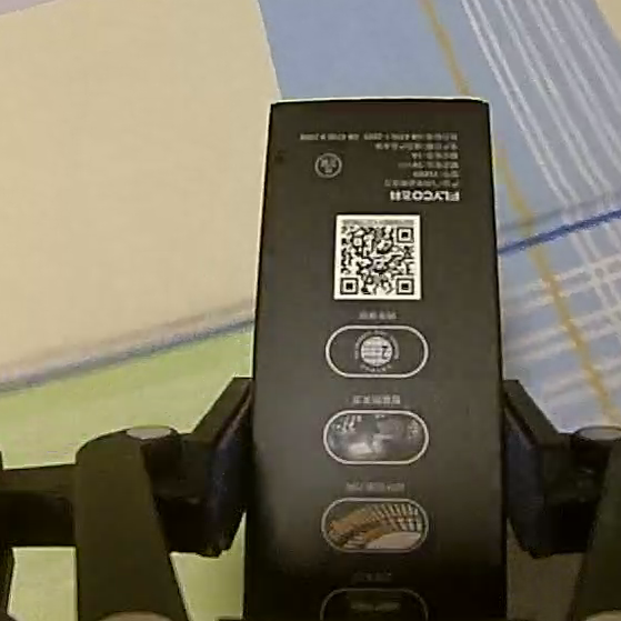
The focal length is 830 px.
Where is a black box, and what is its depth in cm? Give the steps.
Position in the image: (378, 426)
Edge pixels: (254, 360), (500, 360)
Span in the image = 500 - 254 = 246 px
True span ≈ 4.1 cm
Depth = focal length * true span / span in the image = 830 * 4.1 / 246 = 13.8 cm
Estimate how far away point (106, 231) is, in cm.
29.3
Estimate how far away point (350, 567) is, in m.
0.12
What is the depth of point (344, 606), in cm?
12.0
